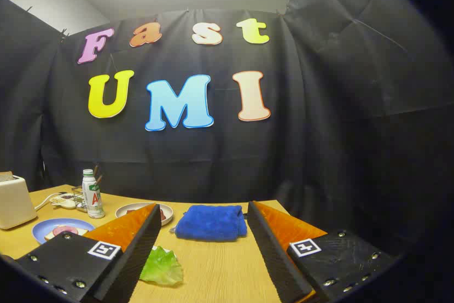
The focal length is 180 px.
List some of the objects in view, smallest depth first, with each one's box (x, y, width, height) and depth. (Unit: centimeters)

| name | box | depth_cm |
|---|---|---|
| blue towel | [176, 205, 71, 37] | 41.7 |
| white bottle | [82, 169, 23, 50] | 48.4 |
| white plate | [49, 193, 36, 17] | 52.8 |
| colorful foam letter | [232, 71, 39, 51] | 84.7 |
| colorful foam letter | [145, 75, 69, 57] | 87.3 |
| colorful foam letter | [236, 18, 33, 26] | 90.1 |
| colorful foam letter | [88, 70, 46, 48] | 90.2 |
| colorful foam letter | [192, 22, 31, 23] | 91.7 |
| colorful foam letter | [130, 22, 32, 25] | 94.8 |
| colorful foam letter | [78, 28, 36, 36] | 96.2 |

